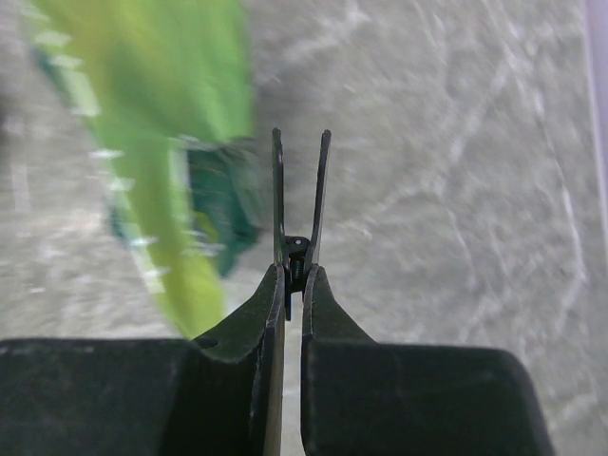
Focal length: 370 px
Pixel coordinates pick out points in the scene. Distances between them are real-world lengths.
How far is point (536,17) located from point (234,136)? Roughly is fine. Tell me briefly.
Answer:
Looks like 382 mm.
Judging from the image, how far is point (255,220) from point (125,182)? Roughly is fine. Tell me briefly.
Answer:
Straight line: 109 mm.
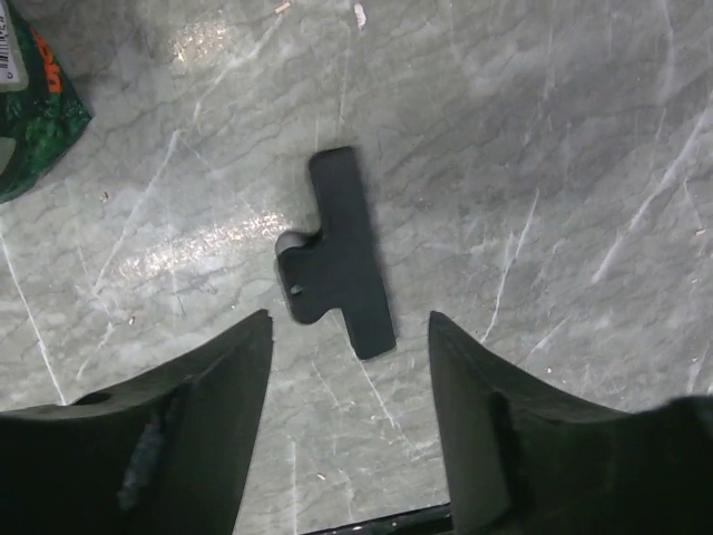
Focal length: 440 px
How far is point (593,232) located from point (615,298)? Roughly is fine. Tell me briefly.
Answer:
Looks like 40 mm.
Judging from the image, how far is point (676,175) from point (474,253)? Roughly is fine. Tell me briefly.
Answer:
Straight line: 91 mm.
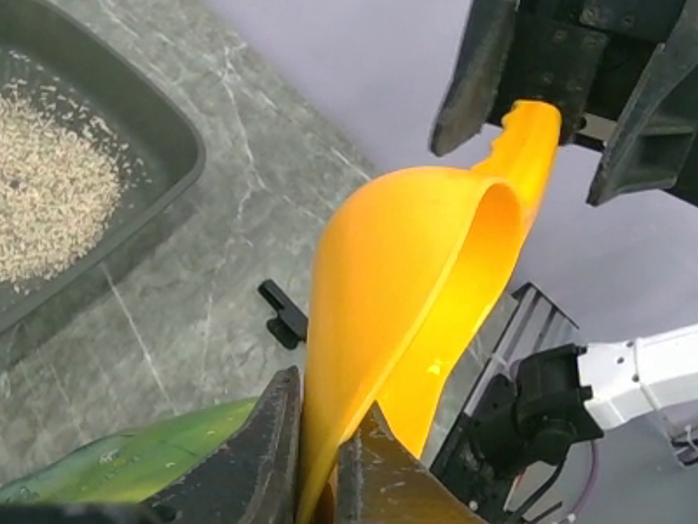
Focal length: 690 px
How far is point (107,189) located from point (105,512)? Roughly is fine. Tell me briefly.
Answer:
Looks like 638 mm.
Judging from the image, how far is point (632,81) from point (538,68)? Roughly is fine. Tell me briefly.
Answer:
Straight line: 41 mm.
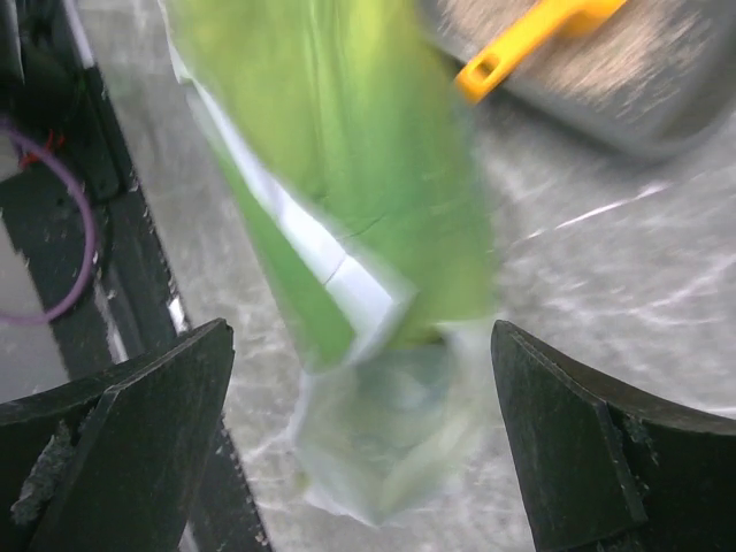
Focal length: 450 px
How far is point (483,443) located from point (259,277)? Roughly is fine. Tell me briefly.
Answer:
Looks like 243 mm.
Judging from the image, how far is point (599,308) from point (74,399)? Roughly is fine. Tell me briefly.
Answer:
Straight line: 393 mm.
